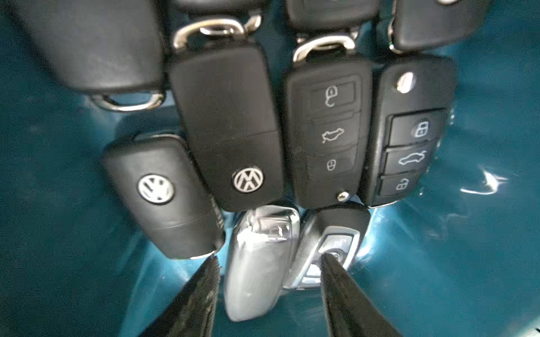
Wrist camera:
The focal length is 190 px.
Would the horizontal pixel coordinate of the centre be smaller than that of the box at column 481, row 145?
yes

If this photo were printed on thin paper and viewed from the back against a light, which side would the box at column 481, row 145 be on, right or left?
left

